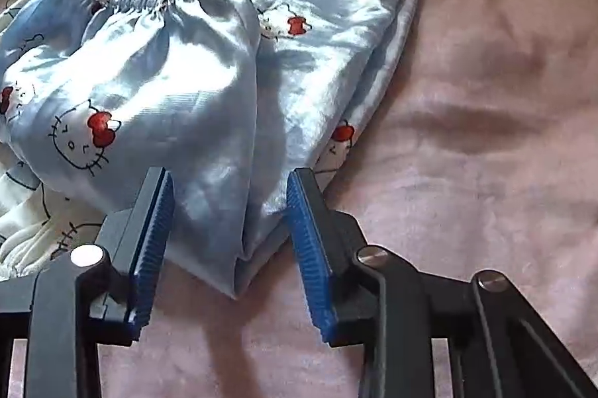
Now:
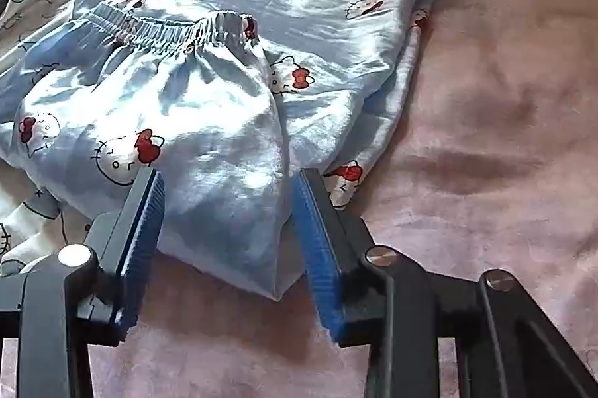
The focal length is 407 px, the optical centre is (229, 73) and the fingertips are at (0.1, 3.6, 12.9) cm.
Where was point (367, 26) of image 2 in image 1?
out of view
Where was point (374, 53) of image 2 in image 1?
out of view
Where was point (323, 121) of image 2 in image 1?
[319, 73]
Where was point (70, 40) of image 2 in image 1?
[51, 4]
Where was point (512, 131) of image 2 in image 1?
[522, 86]
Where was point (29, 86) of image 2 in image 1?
[16, 55]
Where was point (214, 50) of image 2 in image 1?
[185, 6]
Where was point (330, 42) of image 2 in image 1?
out of view
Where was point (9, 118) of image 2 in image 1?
out of view
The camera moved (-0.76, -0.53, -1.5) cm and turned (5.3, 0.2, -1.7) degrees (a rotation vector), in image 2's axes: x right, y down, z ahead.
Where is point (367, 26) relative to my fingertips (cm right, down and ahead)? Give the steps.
Same point in image 1: out of view, so can't triangulate
Estimated depth: about 23.7 cm
Right of the camera: about 8.4 cm
Down from the camera: about -2.9 cm
From the fingertips = (right, down, depth) - fingertips = (8.4, -2.9, 23.7) - (0.1, 3.6, 12.9) = (8.3, -6.5, 10.8) cm
Between the fingers? no
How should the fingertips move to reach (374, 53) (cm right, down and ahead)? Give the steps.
Same point in image 1: out of view, so can't triangulate
Estimated depth: about 21.3 cm
Right of the camera: about 7.9 cm
Down from the camera: about -1.1 cm
From the fingertips = (right, down, depth) - fingertips = (7.9, -1.1, 21.3) - (0.1, 3.6, 12.9) = (7.8, -4.7, 8.4) cm
Between the fingers? no
